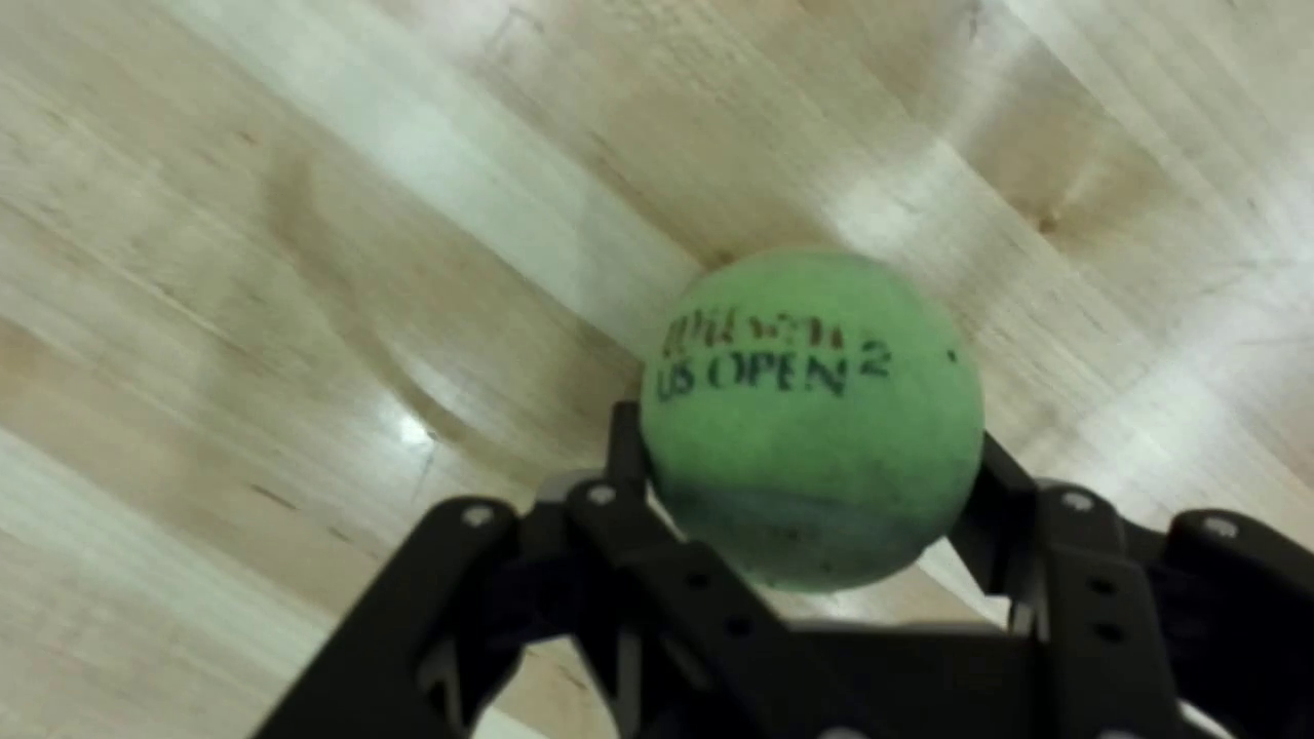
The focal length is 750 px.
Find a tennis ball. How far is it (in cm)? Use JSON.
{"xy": [811, 411], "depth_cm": 11.5}
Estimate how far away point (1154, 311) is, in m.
0.177
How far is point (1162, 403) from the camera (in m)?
0.186
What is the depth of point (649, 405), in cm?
13.4
